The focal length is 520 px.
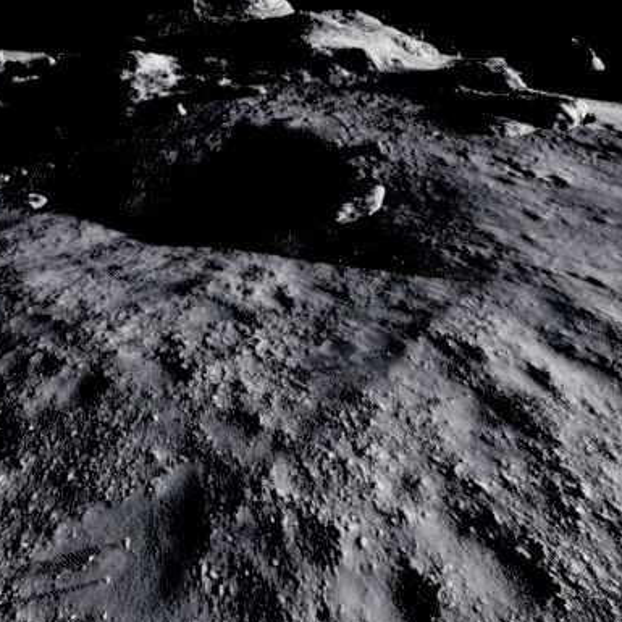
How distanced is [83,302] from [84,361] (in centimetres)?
220

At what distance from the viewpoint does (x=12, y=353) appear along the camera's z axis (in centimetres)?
658

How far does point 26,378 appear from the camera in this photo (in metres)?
6.11

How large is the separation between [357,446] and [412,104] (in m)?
24.9

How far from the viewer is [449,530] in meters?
4.88

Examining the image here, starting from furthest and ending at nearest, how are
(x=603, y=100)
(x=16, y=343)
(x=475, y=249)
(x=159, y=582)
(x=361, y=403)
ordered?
(x=603, y=100) → (x=475, y=249) → (x=16, y=343) → (x=361, y=403) → (x=159, y=582)

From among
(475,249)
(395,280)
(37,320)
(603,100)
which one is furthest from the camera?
(603,100)

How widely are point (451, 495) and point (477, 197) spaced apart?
1184 centimetres

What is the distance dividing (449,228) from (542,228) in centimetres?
223

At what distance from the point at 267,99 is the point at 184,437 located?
2525 cm

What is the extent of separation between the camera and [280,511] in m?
4.74

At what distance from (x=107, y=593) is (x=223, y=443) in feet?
5.98

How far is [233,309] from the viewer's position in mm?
8687

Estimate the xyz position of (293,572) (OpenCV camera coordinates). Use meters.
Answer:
(-0.17, 2.11, 4.28)

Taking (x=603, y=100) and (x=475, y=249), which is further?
(x=603, y=100)

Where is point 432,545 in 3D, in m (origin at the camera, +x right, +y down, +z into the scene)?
(1.00, 2.00, 4.71)

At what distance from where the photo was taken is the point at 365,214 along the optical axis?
1430 cm

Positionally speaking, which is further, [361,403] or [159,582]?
[361,403]

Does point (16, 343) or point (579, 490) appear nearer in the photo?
point (579, 490)

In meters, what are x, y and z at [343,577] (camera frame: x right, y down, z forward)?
(0.23, 2.14, 4.33)

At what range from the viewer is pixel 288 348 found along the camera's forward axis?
7.56 metres

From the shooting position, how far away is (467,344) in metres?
7.92

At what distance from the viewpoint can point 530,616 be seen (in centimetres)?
434
